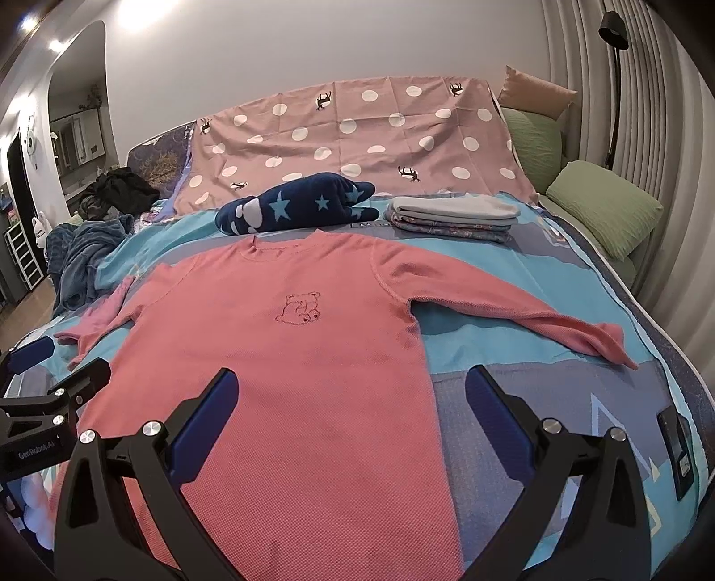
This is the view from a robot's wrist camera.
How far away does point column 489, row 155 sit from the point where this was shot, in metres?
0.899m
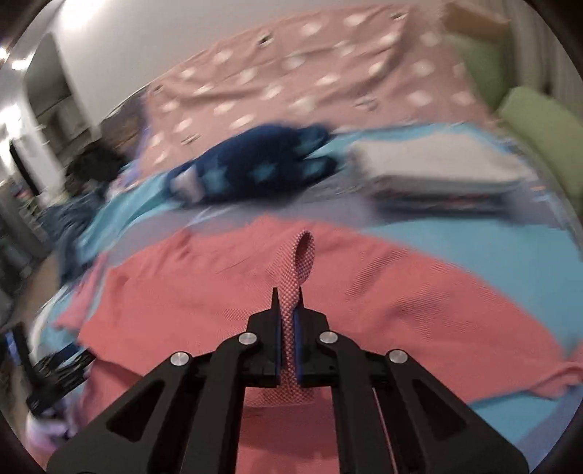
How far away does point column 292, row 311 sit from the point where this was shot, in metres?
0.100m
